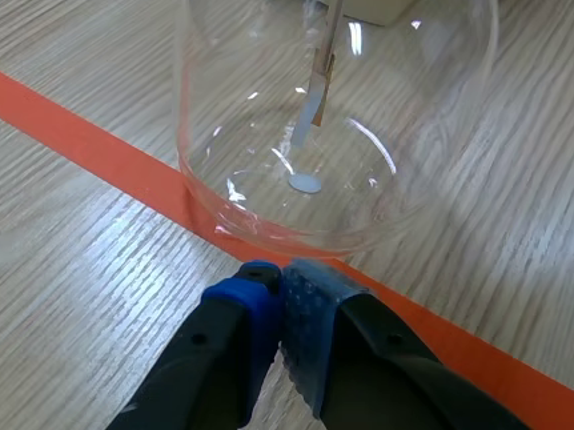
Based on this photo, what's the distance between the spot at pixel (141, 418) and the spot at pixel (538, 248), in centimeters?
17.3
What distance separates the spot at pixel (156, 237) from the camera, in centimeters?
18.0
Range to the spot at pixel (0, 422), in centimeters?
13.6
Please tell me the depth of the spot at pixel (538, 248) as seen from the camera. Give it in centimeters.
19.8
